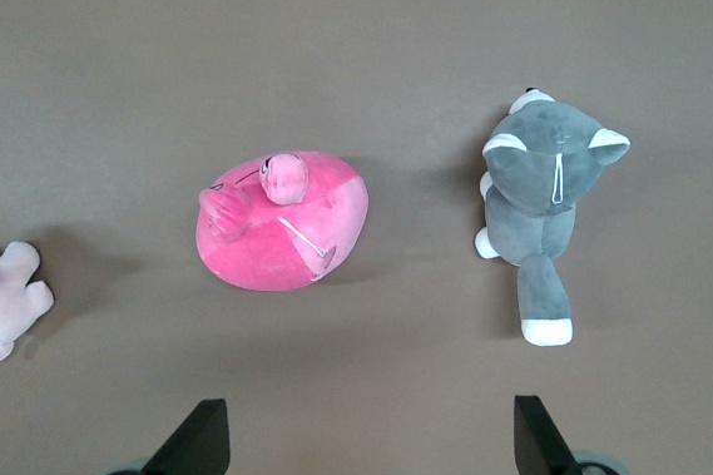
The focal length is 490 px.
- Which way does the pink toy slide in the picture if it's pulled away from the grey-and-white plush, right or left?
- Left
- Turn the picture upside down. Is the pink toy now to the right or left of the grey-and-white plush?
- Right
